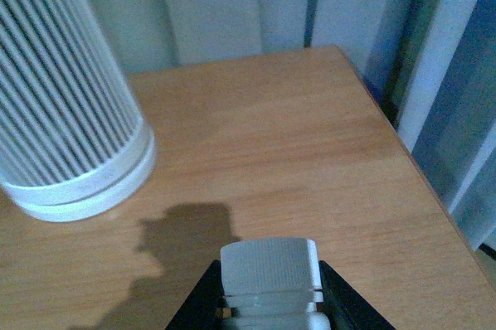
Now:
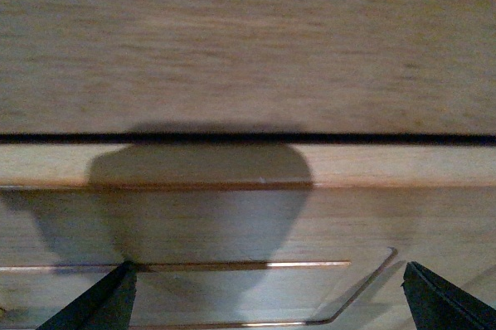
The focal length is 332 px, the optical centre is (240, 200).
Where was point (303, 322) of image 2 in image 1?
out of view
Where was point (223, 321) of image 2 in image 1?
out of view
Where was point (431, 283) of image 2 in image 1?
on the gripper
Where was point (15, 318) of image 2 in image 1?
out of view
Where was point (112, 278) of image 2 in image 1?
on the gripper
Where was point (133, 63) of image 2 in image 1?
out of view
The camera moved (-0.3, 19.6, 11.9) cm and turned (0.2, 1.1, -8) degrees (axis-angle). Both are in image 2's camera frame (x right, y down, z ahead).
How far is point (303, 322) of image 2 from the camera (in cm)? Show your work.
In image 1: out of view, so can't triangulate
Depth by eye ≈ 15.5 cm
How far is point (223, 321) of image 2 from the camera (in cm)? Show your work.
In image 1: out of view, so can't triangulate
Depth by eye ≈ 14.7 cm
